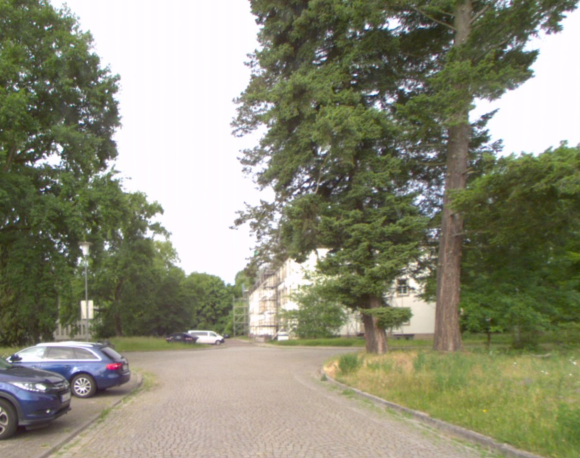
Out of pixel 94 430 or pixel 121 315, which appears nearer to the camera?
pixel 94 430

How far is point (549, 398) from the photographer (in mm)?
8372

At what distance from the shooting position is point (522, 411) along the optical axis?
7.81 meters

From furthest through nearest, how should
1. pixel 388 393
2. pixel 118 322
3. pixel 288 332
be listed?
1. pixel 118 322
2. pixel 288 332
3. pixel 388 393

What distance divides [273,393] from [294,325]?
126ft

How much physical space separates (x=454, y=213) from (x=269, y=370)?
917cm

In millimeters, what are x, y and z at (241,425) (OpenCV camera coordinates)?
(-822, 3430, 7214)

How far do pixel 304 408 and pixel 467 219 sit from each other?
418 inches

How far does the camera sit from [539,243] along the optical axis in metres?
17.9

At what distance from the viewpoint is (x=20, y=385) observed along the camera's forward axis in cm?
584

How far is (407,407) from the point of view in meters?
9.18

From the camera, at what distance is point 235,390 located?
12.1m

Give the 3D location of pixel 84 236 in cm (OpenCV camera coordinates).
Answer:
(-1382, 23, 2801)

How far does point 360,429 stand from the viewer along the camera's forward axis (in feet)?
24.3

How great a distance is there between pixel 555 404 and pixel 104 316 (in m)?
61.2

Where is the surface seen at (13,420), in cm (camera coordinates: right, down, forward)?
(-417, 280, 550)

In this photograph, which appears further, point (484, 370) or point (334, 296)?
point (334, 296)

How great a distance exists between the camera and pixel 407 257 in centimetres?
1902

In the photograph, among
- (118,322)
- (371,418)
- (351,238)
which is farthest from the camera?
(118,322)

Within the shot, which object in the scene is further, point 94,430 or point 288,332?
point 288,332

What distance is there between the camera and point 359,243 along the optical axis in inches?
742

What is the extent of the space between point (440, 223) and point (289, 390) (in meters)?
12.2

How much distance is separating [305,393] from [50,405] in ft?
24.8
